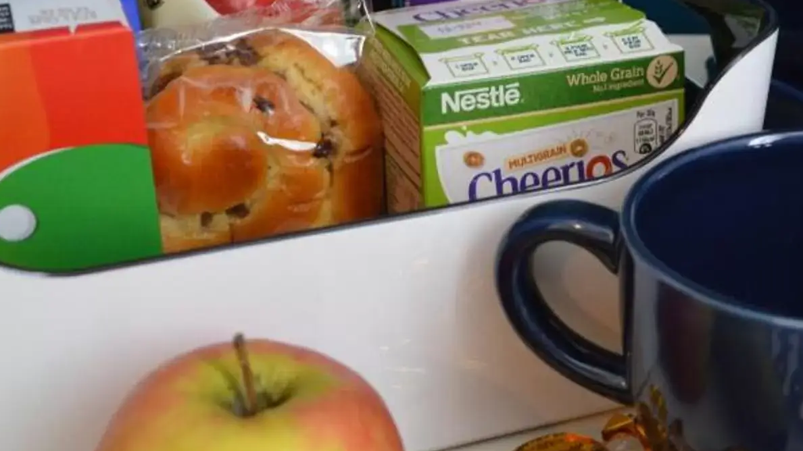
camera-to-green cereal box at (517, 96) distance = 50 cm
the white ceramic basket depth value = 47 cm
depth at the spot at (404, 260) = 47 cm
